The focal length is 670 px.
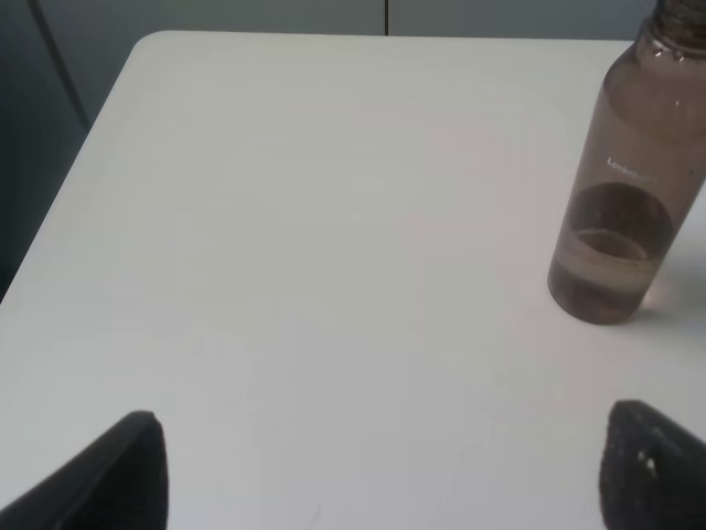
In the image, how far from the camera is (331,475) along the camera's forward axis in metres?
0.375

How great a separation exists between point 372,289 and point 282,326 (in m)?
0.066

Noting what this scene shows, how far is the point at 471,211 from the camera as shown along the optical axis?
50.7cm

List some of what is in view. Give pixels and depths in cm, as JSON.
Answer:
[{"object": "bottle", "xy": [623, 211], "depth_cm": 36.4}]

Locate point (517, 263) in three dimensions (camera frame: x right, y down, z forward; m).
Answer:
(0.117, 0.001, 0.473)

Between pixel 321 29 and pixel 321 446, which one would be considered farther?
pixel 321 29

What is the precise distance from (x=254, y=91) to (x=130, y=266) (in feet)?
0.706

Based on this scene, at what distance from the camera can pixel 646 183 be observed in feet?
1.131

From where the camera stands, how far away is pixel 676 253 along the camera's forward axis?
18.83 inches

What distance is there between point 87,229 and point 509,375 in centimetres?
31.8

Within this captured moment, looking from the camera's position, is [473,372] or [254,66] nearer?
[473,372]

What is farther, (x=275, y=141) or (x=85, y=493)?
(x=275, y=141)

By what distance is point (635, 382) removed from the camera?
16.22 inches

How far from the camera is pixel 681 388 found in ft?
1.342

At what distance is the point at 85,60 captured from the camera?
87.4 centimetres

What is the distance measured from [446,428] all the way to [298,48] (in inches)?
16.20

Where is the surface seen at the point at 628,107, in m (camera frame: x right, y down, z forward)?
(0.134, -0.075, 0.329)

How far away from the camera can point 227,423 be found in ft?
1.301
